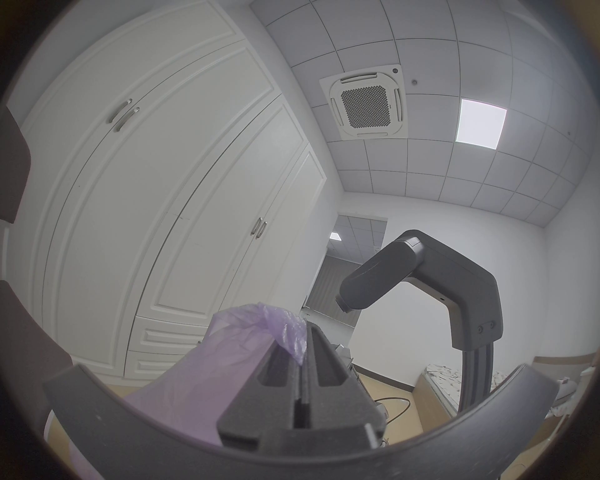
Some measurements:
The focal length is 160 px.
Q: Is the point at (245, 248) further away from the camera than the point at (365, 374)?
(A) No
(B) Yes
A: A
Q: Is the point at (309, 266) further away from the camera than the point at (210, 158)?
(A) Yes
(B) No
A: A
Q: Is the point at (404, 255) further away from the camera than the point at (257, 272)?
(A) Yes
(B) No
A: B
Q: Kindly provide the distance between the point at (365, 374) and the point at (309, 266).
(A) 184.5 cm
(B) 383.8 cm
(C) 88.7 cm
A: A
